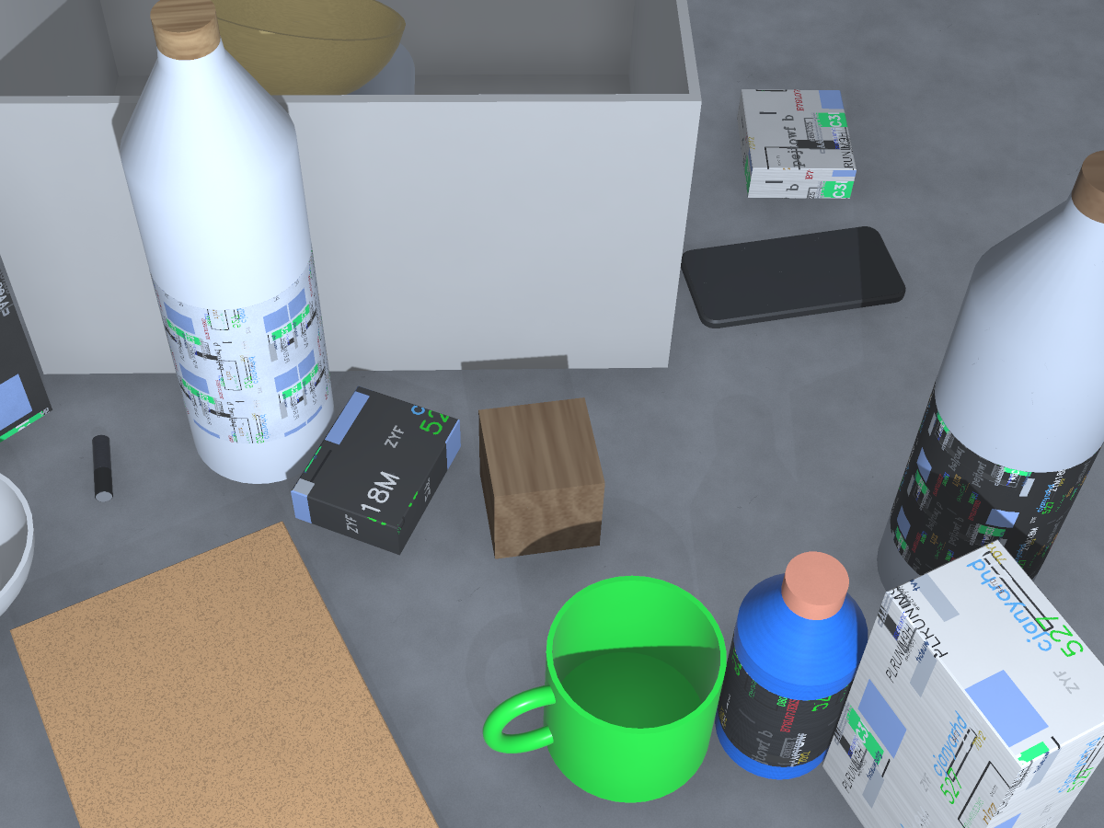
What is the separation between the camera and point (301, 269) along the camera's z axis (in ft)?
2.683

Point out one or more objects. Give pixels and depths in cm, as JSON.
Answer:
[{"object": "cube", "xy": [540, 477], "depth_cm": 85.4}, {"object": "battery", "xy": [102, 468], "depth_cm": 91.5}]

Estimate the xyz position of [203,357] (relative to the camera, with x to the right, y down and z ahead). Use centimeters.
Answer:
(-19.1, -3.1, 83.6)

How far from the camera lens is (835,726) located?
2.584ft

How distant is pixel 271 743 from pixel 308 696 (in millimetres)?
31

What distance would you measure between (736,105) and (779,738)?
55.2cm

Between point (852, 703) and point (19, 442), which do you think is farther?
point (19, 442)

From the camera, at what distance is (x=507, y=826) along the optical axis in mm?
790

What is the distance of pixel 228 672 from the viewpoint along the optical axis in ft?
2.629

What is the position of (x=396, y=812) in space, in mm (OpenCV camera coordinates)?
(-77, 197, 754)

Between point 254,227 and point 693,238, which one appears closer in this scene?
point 254,227

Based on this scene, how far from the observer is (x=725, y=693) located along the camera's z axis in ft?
2.599

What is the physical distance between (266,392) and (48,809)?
24.9 cm

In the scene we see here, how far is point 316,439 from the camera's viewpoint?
3.022 feet

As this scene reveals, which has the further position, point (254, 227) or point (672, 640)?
point (672, 640)

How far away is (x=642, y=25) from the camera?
41.83 inches

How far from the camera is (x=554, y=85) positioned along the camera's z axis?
116.1 cm

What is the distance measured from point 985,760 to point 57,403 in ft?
1.982
